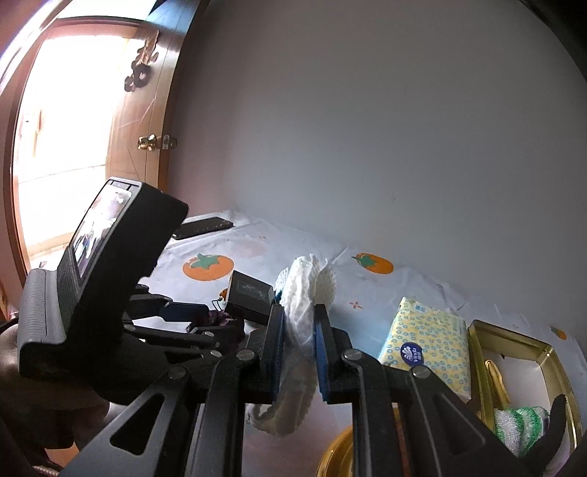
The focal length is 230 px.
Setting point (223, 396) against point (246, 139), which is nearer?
point (223, 396)

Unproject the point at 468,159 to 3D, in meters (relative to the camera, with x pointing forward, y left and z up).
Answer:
(0.343, -0.367, 0.197)

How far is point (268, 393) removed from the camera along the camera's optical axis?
66 mm

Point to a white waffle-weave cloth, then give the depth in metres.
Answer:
[304,293], 0.114 metres

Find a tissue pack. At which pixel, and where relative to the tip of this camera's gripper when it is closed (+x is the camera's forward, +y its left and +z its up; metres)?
(425, 337), offset (0.047, -0.121, -0.044)

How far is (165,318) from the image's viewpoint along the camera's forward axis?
6.55 inches

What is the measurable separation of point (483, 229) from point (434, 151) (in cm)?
20.1

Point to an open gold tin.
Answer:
(528, 345)

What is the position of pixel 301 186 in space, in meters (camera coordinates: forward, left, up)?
(0.567, -0.016, 0.170)

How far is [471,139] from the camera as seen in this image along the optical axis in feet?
1.065

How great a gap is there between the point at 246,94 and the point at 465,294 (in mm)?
808

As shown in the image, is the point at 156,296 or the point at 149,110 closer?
the point at 156,296

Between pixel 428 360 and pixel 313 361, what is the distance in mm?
119

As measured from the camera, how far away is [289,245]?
483 millimetres

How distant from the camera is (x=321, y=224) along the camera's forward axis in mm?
568

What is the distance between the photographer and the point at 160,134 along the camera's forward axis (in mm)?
623

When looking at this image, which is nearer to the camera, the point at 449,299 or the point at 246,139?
the point at 449,299

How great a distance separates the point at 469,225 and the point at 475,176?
109 millimetres

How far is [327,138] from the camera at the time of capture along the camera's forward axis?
0.496 meters

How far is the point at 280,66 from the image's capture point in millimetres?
487
